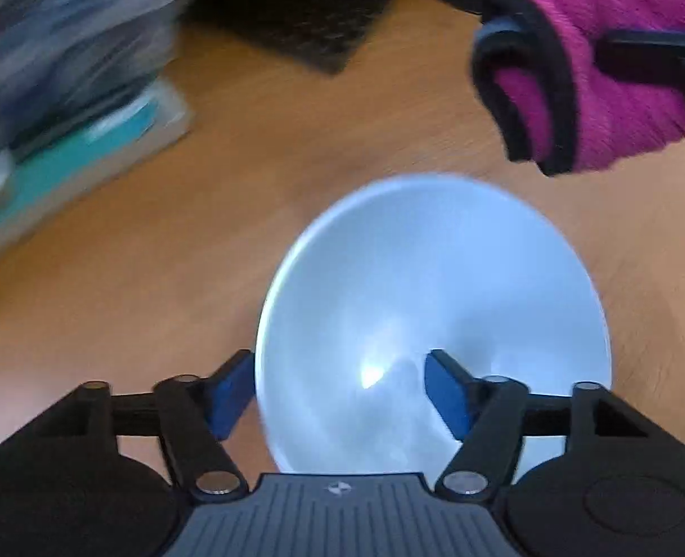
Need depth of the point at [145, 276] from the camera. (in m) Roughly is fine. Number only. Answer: 0.18
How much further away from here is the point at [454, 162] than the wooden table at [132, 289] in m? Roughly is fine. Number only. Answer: 0.05
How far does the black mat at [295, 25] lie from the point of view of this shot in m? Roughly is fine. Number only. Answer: 0.24
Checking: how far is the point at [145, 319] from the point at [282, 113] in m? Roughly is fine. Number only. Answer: 0.13
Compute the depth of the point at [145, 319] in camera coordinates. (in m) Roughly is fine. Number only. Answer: 0.17
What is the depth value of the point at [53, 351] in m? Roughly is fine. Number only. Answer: 0.16
